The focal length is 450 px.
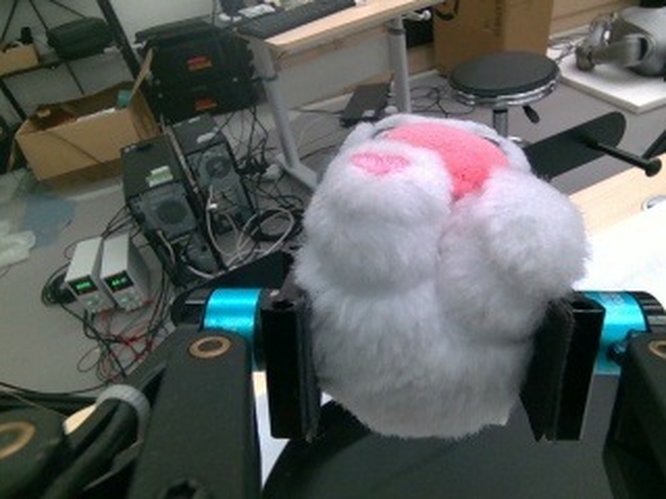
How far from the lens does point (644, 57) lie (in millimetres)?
1908

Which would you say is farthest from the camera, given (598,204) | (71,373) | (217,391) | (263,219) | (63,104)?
(63,104)

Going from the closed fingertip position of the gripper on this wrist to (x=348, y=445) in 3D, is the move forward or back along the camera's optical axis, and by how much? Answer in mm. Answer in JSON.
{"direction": "forward", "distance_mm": 208}

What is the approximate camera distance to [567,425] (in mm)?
81

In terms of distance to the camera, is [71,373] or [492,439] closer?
[492,439]

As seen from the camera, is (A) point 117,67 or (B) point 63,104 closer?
(B) point 63,104

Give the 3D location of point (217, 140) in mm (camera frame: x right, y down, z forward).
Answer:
(-383, -365, 1542)

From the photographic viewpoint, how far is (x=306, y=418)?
85 millimetres

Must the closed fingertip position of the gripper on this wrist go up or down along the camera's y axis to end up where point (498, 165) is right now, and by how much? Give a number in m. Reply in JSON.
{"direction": "up", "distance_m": 0.024}

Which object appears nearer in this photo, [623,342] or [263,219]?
[623,342]

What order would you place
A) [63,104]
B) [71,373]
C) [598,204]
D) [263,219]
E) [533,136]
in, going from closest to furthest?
[598,204] < [71,373] < [263,219] < [533,136] < [63,104]

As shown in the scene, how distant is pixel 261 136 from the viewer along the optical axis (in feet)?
7.512

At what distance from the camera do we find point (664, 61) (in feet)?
6.264

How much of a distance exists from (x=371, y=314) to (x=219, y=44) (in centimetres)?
265.4

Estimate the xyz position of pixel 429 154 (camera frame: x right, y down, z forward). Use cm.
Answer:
(1.9, -1.8, 8.6)

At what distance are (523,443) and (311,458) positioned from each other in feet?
0.482

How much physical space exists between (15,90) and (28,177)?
483 mm

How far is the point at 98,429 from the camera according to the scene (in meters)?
0.064

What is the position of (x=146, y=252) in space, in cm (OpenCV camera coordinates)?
(-66.7, 1.1, 168.2)

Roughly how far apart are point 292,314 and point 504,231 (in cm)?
3.9

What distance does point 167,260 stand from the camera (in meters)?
1.412

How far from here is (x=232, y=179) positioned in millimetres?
1613

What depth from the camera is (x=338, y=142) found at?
2.105 m

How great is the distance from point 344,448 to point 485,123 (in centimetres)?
193.3

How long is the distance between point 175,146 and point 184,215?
30.2 cm

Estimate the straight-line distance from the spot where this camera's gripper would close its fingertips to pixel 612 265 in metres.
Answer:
0.377

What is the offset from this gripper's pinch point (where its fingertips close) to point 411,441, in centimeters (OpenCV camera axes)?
(3.7, 12.9, 20.3)
